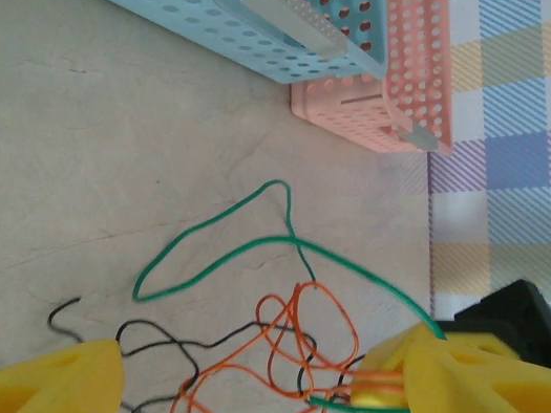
Has the pink basket located at [391, 109] got more than 6 inches of space between it and the camera?
Answer: yes
Distance, the spot at [257, 351] to the pink basket located at [391, 109]? Round it. Don't use digits.
Answer: eight inches
Depth check: is the spot at [385, 197] in front of the spot at [257, 351] from the camera's point of view?
Answer: no
